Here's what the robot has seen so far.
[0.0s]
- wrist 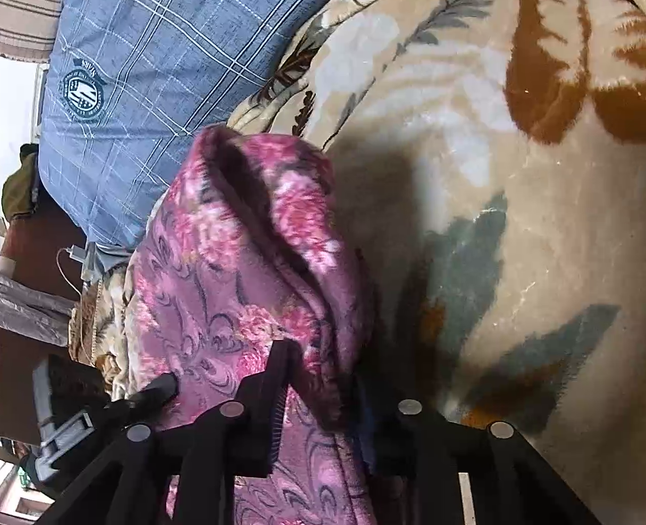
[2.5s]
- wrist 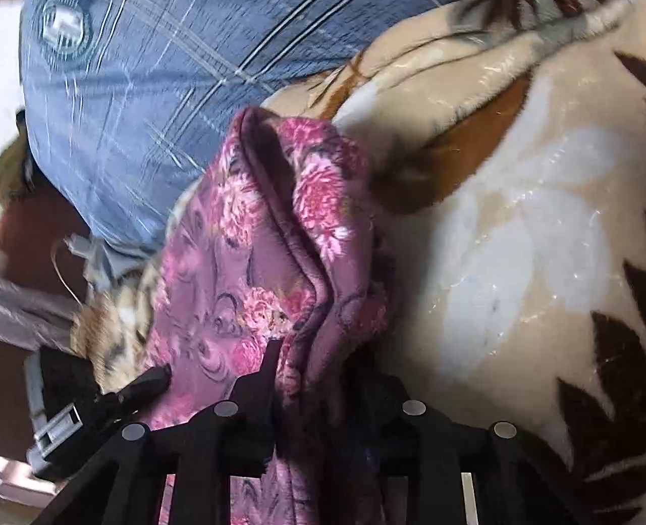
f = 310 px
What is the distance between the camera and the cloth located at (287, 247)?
0.094m
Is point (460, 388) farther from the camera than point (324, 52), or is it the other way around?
point (324, 52)
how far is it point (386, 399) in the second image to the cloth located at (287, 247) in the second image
0.054m
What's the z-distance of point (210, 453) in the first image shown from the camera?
0.060m
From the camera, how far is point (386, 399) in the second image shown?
0.083m
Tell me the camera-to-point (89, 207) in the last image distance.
0.451m
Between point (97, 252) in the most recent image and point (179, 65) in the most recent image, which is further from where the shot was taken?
point (97, 252) in the most recent image
